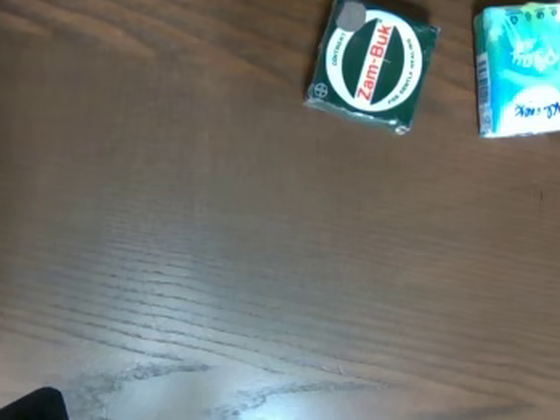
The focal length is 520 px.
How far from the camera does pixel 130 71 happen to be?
0.313 meters

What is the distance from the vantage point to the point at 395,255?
0.331 metres

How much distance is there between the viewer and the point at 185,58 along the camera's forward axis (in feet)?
1.031

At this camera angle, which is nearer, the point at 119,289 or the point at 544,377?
the point at 119,289

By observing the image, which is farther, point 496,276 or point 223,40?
point 496,276

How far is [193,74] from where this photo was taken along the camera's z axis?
0.315 meters

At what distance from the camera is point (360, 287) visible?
332 mm

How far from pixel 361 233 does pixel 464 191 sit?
7.2cm

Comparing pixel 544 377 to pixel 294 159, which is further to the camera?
pixel 544 377

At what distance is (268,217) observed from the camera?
32.5 centimetres

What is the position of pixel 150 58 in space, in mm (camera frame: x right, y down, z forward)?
(-75, -88, 313)

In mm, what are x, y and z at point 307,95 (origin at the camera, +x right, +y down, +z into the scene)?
(16, -64, 297)

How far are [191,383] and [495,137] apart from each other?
25.1 centimetres

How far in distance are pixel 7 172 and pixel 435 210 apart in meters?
0.260

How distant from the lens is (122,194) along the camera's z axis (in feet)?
1.047

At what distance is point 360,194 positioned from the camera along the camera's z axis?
1.073 feet

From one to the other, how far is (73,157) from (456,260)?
0.246 metres

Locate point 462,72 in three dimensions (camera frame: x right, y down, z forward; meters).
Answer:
(0.115, -0.086, 0.324)

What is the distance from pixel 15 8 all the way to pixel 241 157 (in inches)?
5.93

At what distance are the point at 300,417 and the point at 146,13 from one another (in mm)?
268

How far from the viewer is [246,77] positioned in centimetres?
31.7
